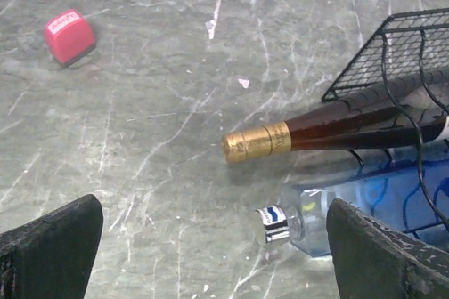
Q: If you cropped inward from the right edge of this photo, which would be cut off first, the bottle seen at (x=356, y=122) or the gold foil cap seen at (x=262, y=141)?
A: The bottle.
Q: Is the list [the bottle seen at (x=356, y=122), the gold foil cap seen at (x=262, y=141)] already sorted by image x from smallest to largest, with x growing rightward?
A: No.
